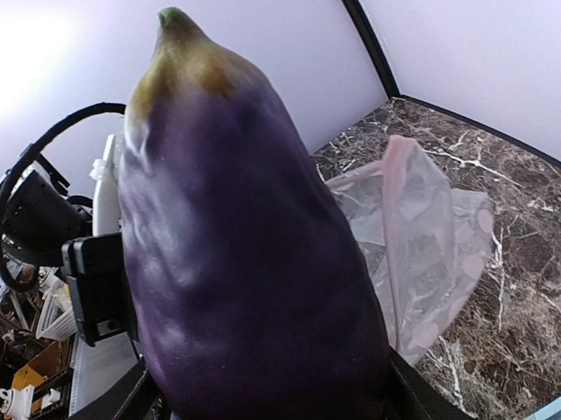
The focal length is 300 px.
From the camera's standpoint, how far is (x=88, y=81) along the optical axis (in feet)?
1.79

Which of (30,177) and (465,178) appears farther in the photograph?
(465,178)

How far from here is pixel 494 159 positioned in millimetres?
423

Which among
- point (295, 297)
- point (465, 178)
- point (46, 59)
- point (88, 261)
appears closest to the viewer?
point (295, 297)

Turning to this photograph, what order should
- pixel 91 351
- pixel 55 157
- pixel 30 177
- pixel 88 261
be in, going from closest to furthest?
pixel 88 261 → pixel 30 177 → pixel 55 157 → pixel 91 351

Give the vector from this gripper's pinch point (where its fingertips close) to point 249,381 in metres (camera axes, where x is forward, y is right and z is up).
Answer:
(-0.041, -0.005, 0.018)

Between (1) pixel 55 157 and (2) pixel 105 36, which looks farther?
(1) pixel 55 157

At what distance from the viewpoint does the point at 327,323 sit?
2.28 inches

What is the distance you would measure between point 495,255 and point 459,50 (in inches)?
15.10

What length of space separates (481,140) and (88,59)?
2.730 ft

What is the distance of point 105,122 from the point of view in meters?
0.60

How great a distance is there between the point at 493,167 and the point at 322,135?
473 mm

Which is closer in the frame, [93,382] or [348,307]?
[348,307]

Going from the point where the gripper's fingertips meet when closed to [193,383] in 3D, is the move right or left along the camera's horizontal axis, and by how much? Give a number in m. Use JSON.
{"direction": "left", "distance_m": 0.017}

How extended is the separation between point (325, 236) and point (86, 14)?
28.42 inches

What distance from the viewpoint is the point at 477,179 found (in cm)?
42.3

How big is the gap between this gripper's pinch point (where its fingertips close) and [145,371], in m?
0.04

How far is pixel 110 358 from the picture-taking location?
623mm

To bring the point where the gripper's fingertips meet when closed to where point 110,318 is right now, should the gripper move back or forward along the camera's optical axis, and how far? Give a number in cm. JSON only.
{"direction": "forward", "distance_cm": 6.2}

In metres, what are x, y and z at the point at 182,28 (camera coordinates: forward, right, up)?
(0.061, -0.022, 0.044)

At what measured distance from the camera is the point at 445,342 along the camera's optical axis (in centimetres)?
30.3

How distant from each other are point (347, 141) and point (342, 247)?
687 mm

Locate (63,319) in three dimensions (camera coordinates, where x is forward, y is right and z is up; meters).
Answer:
(0.733, -0.646, -0.338)

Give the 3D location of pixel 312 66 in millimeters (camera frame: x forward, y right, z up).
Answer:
(695, 101, 366)

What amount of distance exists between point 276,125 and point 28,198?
0.670 feet

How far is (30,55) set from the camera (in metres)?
0.46

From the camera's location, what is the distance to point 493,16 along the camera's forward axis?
1.024 feet
